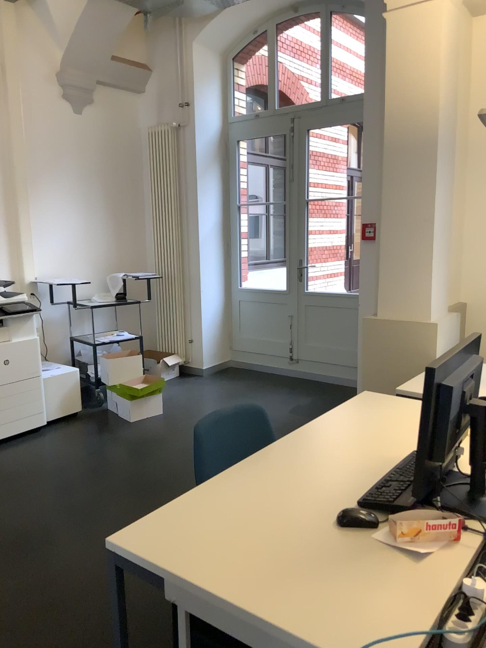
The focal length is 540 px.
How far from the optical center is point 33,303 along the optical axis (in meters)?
4.11

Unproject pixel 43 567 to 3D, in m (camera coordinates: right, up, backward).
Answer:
(-0.91, -1.15, -2.46)

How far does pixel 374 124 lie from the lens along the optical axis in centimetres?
422

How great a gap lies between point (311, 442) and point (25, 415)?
287 cm

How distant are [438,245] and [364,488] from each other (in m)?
2.17

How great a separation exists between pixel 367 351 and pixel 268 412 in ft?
4.76

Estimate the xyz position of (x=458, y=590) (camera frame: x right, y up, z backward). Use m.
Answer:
(0.48, -0.60, -1.19)

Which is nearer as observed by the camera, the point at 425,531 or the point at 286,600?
the point at 286,600

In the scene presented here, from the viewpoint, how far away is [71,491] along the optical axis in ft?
10.5

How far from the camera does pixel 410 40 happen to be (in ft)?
10.3

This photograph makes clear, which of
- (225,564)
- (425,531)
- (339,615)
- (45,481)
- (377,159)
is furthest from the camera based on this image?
(377,159)

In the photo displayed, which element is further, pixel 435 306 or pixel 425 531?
pixel 435 306

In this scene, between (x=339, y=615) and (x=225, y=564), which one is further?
(x=225, y=564)

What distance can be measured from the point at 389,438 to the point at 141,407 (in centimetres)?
277

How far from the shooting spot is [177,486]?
3.30 meters

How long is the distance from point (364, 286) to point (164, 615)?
9.73 ft

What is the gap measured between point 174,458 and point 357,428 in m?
1.87

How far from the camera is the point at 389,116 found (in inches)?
126

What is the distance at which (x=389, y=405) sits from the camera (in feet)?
7.91

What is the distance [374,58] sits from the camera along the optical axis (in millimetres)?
4227

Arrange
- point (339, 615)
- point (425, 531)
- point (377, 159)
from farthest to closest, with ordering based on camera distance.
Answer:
1. point (377, 159)
2. point (425, 531)
3. point (339, 615)

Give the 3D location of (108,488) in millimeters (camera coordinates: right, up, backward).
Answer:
(-798, -1030, -3230)

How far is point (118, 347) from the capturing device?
15.5 feet
